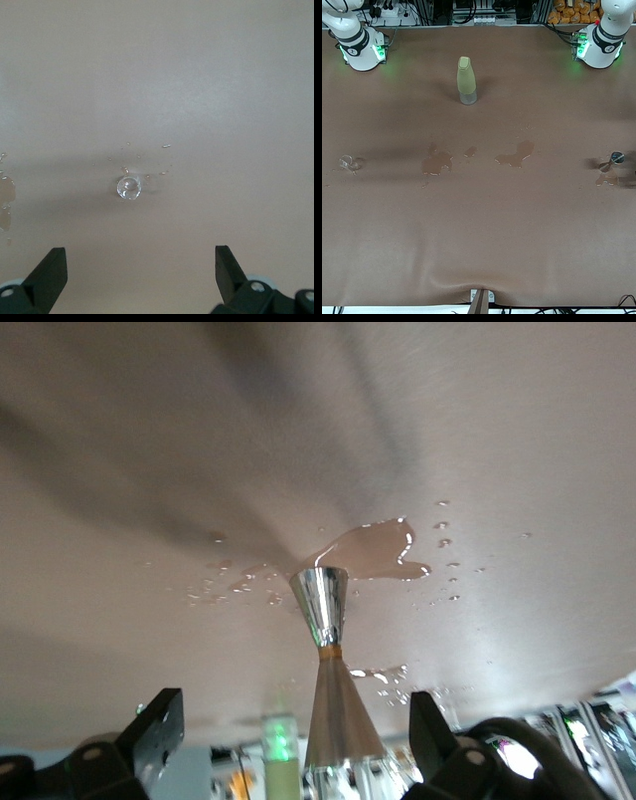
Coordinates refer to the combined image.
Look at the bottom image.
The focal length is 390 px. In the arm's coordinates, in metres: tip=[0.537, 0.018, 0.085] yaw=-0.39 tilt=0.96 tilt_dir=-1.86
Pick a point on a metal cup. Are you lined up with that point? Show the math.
Metal cup: at (333, 691)
Going straight down, the gripper lands at: (275, 530)
Error right in the picture ≈ 0.020 m
Error up in the picture ≈ -0.062 m
Picture right, in the arm's axes = (cos(yaw), sin(yaw)) = (cos(-0.39), sin(-0.39)) = (0.925, -0.380)
Picture up, in the arm's axes = (-sin(yaw), cos(yaw)) = (0.380, 0.925)
Move = error right × picture right + error up × picture up = 0.020 × (0.925, -0.380) + (-0.062) × (0.380, 0.925) = (-0.005, -0.065) m
New position = tip + move = (0.537, 0.018) + (-0.005, -0.065) = (0.532, -0.047) m
Distance to move = √((-0.005)² + (-0.065)²) = 0.065 m
Lined up (within 0.02 m)? 0.065 ≥ 0.02, so no
